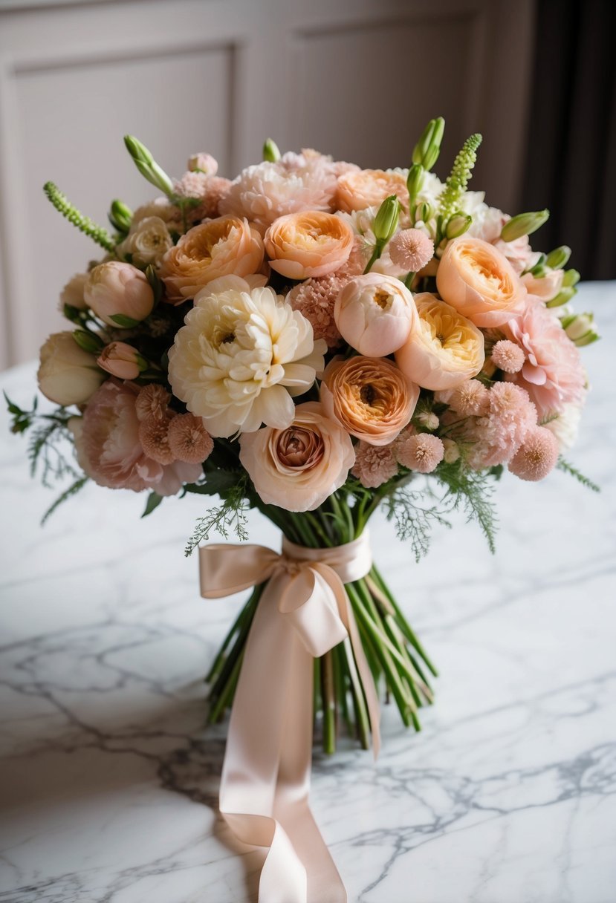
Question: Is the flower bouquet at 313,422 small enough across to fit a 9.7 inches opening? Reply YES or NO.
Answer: NO

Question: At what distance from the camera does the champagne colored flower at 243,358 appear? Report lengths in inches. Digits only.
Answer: 35.1

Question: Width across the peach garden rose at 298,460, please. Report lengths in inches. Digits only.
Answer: 2.6

